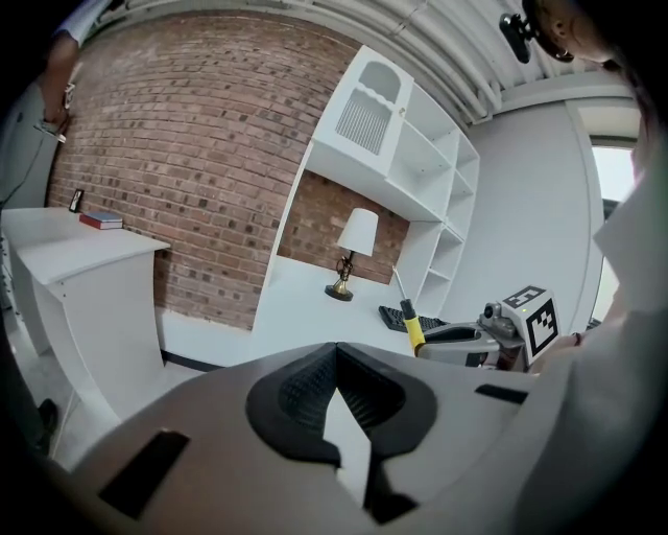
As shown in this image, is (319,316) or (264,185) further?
(264,185)

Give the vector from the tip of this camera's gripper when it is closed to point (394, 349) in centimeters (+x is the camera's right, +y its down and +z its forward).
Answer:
(15.2, 16.8, 27.0)

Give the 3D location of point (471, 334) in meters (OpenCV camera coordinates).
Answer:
(0.196, 0.097, 0.173)

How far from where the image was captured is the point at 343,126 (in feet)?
1.43

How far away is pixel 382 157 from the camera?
0.50 m

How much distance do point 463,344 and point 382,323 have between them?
402 mm

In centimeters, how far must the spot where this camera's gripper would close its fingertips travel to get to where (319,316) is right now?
35.7

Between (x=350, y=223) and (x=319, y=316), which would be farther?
(x=350, y=223)

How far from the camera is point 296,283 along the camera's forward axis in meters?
0.67

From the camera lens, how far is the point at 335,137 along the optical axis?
436 millimetres

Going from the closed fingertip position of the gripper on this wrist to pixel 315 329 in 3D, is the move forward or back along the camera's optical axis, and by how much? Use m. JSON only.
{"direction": "forward", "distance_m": 0.263}

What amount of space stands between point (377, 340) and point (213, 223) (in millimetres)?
848

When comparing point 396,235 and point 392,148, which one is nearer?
point 392,148

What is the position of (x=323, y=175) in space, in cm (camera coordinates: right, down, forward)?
(-5.4, -44.0, 69.0)

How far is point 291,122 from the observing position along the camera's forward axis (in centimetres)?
62.9

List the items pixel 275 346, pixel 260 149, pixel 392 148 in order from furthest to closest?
pixel 260 149 → pixel 392 148 → pixel 275 346

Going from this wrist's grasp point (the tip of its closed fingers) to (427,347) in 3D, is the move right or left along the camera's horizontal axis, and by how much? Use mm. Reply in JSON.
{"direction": "right", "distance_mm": 106}

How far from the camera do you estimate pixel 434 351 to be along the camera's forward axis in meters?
0.16

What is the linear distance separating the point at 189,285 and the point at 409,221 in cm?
132.2

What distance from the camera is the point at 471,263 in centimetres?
100.6

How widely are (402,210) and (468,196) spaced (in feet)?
1.73

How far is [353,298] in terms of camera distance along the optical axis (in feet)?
2.41

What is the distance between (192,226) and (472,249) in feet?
6.02

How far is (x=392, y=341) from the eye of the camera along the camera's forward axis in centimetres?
42.5

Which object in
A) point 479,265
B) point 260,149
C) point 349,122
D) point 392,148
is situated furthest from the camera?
point 479,265

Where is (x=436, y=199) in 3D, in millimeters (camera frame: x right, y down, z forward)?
(556, -369, 729)

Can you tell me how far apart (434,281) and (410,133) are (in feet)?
2.85
